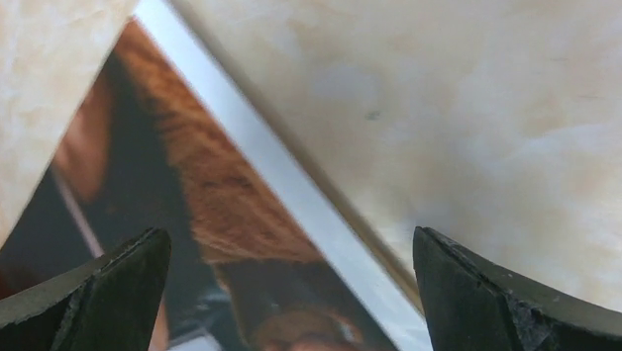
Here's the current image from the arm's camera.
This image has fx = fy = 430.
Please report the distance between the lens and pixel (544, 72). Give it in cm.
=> 12.4 centimetres
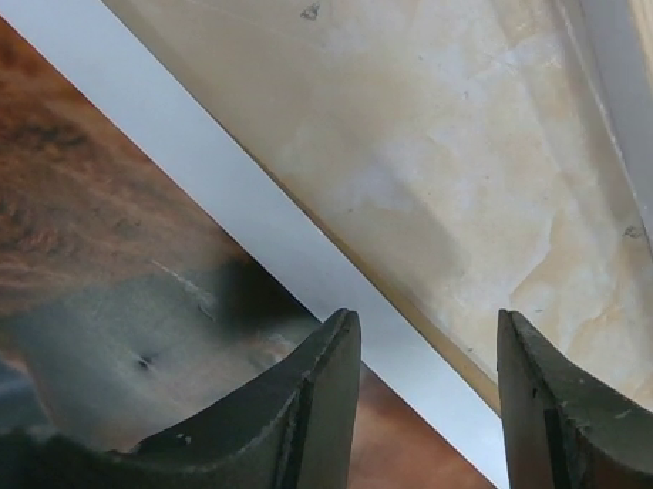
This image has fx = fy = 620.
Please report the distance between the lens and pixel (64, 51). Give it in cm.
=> 13.3 centimetres
